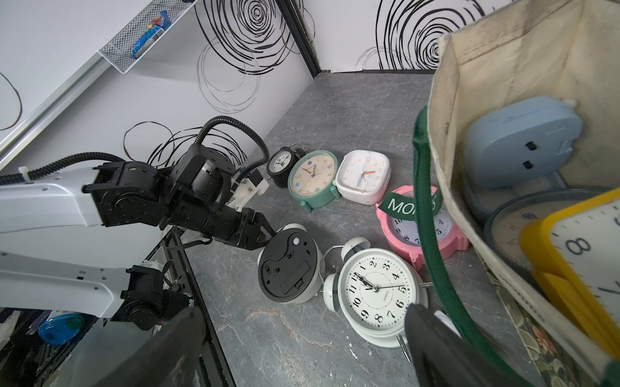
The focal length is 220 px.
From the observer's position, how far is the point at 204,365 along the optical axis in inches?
15.88

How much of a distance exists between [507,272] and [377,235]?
0.261 m

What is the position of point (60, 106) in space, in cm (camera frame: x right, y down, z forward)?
(-52.5, -17.3, 46.6)

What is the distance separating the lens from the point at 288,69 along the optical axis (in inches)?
30.41

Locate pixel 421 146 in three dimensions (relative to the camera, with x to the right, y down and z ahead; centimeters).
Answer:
(9.7, -3.6, 17.9)

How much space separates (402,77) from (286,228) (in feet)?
1.508

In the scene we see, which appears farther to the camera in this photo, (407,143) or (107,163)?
(407,143)

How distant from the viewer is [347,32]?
64.3 centimetres

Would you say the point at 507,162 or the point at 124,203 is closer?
the point at 507,162

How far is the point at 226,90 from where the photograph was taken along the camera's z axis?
26.72 inches

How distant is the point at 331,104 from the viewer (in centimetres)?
64.3

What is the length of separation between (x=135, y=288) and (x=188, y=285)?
14.2 centimetres

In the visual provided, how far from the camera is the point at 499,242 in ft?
0.728

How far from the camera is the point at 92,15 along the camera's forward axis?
0.465m

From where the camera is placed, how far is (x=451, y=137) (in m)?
0.181

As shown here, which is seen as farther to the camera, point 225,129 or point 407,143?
point 225,129

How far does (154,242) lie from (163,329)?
0.773 meters

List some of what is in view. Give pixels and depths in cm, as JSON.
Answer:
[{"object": "cream canvas bag", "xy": [503, 67], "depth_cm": 20.1}, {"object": "pink clock", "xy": [455, 241], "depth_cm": 28.7}, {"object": "white twin-bell alarm clock", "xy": [288, 264], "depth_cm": 35.8}]
